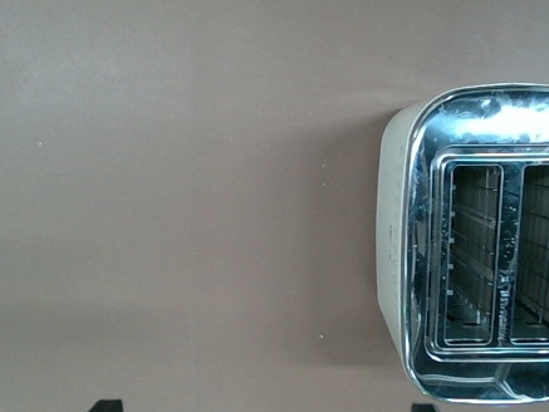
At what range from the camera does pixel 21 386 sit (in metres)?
0.591

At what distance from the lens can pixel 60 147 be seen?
1.812ft

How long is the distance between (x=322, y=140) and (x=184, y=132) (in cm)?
15.0

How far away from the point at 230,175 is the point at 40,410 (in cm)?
37.3

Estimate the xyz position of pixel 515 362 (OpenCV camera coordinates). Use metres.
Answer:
(0.189, 0.123, 0.362)

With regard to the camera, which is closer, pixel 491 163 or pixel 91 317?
pixel 491 163

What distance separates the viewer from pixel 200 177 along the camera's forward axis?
1.790 ft

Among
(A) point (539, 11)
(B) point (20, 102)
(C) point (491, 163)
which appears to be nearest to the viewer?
(C) point (491, 163)

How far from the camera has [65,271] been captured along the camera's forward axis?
22.43 inches

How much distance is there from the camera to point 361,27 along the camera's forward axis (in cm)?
51.5

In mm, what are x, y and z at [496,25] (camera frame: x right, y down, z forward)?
(233, -188, 505)

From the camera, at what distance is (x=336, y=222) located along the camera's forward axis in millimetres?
541

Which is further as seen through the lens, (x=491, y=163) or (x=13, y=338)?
(x=13, y=338)

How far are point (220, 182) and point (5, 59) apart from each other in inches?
10.36

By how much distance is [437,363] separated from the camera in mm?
368

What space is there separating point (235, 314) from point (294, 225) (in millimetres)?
126

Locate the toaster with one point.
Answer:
(505,248)

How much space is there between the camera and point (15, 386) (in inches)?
23.28
